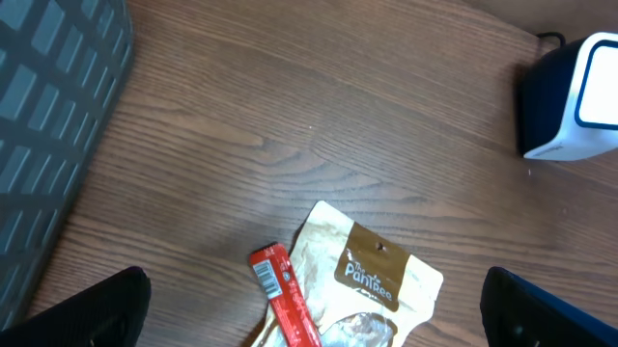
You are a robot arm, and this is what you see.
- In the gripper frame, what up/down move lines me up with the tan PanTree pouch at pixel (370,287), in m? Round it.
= 0.15 down
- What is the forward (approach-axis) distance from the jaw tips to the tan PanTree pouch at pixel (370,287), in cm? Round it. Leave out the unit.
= 15
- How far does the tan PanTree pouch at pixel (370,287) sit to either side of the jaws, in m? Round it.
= 0.06 to the right
